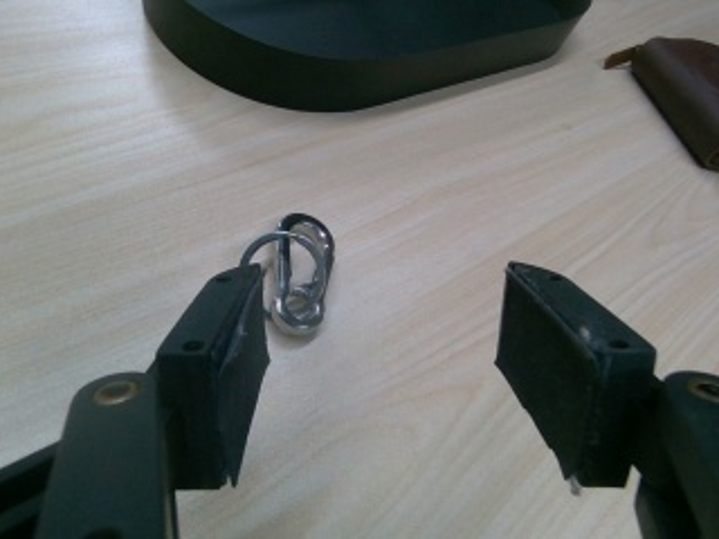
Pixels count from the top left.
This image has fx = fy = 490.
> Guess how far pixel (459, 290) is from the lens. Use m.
Close to 0.20 m.
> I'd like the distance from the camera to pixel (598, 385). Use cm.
I'd say 7 cm.
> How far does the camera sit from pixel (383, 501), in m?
0.15 m, roughly.
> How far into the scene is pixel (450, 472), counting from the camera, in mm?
I'd estimate 157 mm.
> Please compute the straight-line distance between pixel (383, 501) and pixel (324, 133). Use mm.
Best guess: 153 mm.
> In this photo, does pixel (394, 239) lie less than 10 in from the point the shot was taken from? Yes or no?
yes
